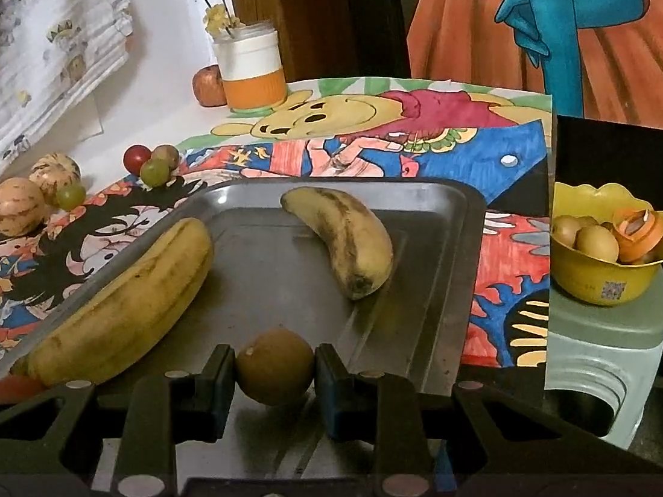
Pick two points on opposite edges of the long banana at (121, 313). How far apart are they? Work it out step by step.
Real size ≈ 3.7 cm
Opposite edges: (101, 290), (152, 348)
Size in the image = √((152 - 101)² + (348 - 290)²) = 77 px
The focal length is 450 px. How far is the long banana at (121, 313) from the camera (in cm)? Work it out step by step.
Distance from the camera = focal length · real size / size in the image = 450 · 3.7 / 77 = 21.6 cm
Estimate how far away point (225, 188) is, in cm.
33.5
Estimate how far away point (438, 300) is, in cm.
19.3
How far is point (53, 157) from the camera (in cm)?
40.7
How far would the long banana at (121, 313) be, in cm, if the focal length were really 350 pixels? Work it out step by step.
Distance from the camera = focal length · real size / size in the image = 350 · 3.7 / 77 = 16.8 cm
